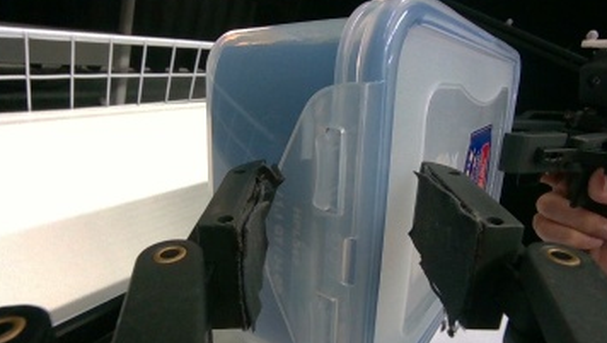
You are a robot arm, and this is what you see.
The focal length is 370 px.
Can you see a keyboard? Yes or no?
no
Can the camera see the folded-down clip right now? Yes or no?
yes
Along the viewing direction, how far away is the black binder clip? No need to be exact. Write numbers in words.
not in the image
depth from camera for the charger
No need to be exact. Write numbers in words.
not in this picture
